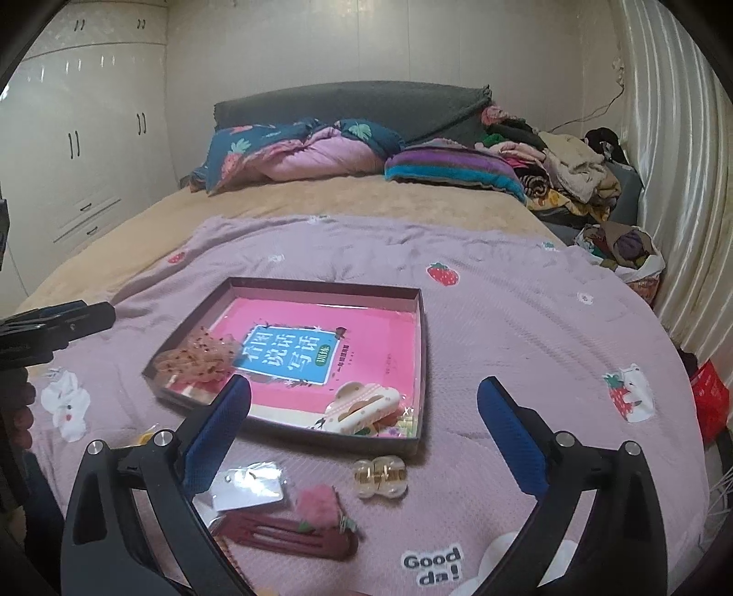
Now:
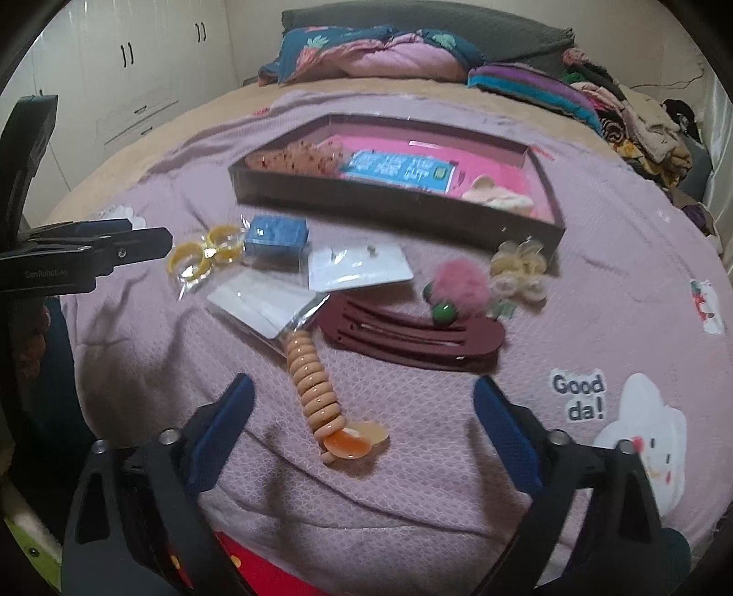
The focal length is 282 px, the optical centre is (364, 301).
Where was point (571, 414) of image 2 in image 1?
[423, 581]
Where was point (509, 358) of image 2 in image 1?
[365, 548]
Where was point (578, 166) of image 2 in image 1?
[484, 278]
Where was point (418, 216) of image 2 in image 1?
[289, 436]
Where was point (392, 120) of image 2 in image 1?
[285, 283]
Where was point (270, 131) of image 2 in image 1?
[182, 293]
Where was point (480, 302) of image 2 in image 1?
[330, 521]
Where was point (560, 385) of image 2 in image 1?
[411, 563]
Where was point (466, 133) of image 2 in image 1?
[355, 288]
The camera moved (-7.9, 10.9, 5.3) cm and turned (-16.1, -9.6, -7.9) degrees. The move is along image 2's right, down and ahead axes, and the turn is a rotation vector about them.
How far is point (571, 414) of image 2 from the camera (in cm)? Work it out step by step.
Match in image 1: (423, 581)
Lens distortion: too large to triangulate
Depth ≈ 12.2 cm
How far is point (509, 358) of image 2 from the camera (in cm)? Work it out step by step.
Match in image 1: (365, 548)
Lens distortion: too large to triangulate
Depth ≈ 14.9 cm
